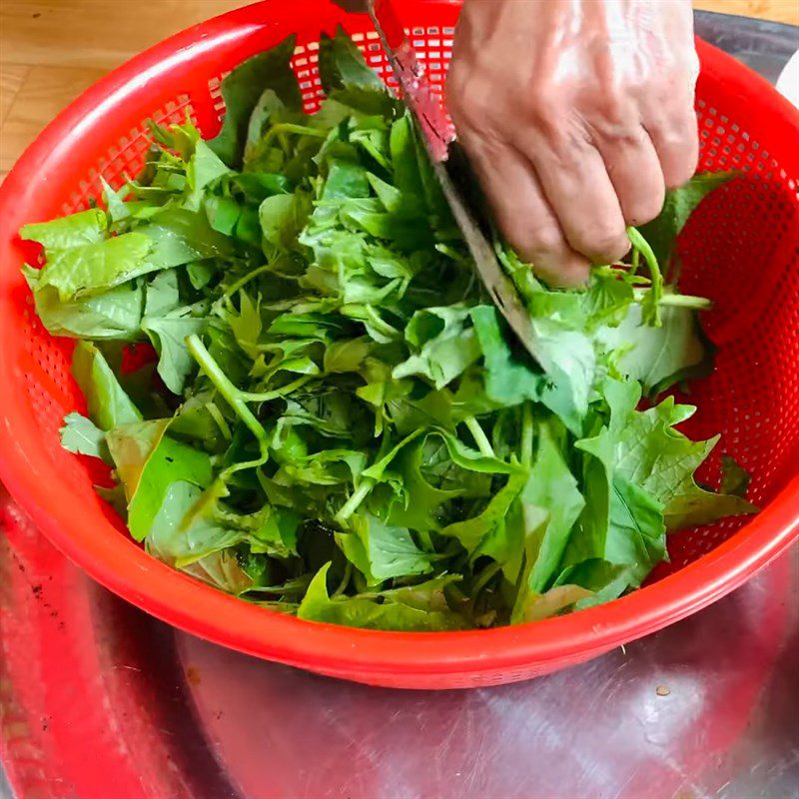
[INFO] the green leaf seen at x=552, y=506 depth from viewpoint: 19.9 inches
